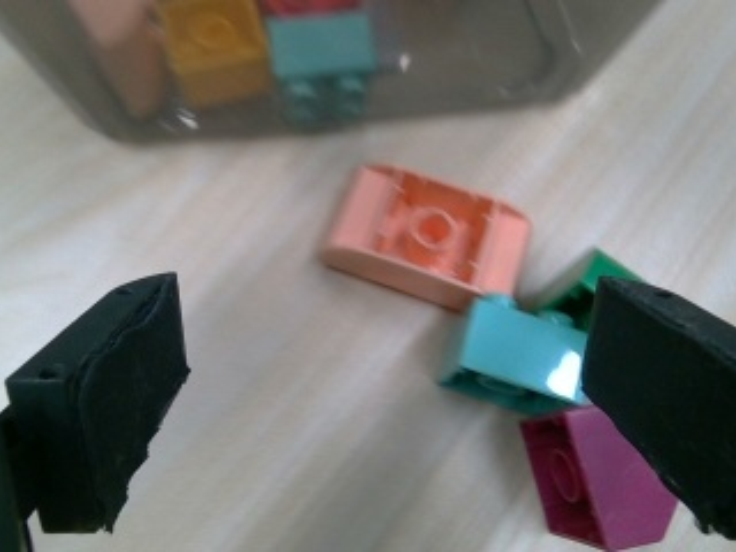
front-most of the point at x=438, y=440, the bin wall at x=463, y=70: The point at x=438, y=440
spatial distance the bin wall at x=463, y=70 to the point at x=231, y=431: 6.0 inches
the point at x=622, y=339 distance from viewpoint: 3.4 inches
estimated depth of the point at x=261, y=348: 6.2 inches
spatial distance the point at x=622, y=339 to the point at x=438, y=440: 3.1 inches
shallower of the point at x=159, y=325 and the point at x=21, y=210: The point at x=159, y=325
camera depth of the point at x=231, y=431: 5.8 inches
